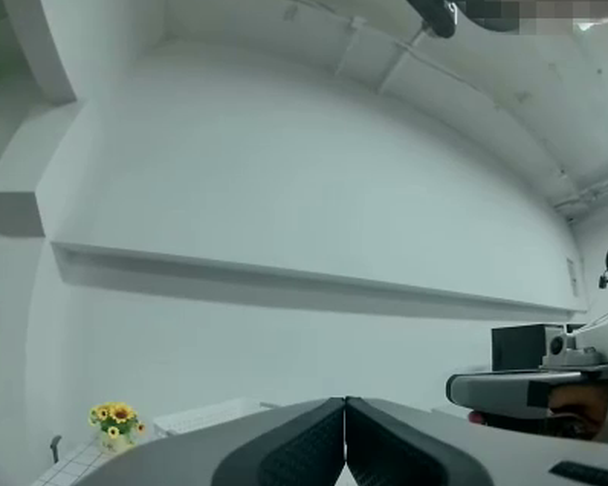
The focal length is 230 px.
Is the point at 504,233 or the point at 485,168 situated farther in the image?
the point at 485,168

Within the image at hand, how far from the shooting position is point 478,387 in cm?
11.1

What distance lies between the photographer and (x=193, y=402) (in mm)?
853

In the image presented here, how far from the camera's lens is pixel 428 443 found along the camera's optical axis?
0.05 meters

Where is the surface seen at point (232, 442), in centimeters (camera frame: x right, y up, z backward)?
(-2.6, -6.4, -5.9)

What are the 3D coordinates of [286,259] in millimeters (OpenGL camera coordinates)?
(-78, -69, -1013)

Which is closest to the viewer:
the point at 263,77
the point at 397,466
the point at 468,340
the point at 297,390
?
the point at 397,466

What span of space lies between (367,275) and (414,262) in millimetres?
324

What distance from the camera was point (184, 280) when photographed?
1.02m

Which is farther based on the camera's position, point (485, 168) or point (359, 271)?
point (485, 168)

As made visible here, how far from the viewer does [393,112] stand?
162.7cm

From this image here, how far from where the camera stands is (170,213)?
971 millimetres

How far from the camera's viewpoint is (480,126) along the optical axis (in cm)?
175.9

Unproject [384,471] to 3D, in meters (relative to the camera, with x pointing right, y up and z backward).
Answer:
(0.027, -0.085, -0.057)

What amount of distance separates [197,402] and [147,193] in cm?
95.1

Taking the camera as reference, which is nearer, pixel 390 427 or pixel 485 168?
pixel 390 427

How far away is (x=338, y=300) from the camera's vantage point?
1.14 meters

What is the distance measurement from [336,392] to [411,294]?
70.6 centimetres

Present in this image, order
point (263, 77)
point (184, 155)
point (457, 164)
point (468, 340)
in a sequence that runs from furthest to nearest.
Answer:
point (457, 164)
point (263, 77)
point (468, 340)
point (184, 155)

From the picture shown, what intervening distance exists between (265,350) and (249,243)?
1.598ft

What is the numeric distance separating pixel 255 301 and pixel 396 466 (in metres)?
1.05

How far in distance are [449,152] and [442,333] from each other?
1.47 meters

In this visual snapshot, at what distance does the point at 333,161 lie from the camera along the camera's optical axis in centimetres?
128.1
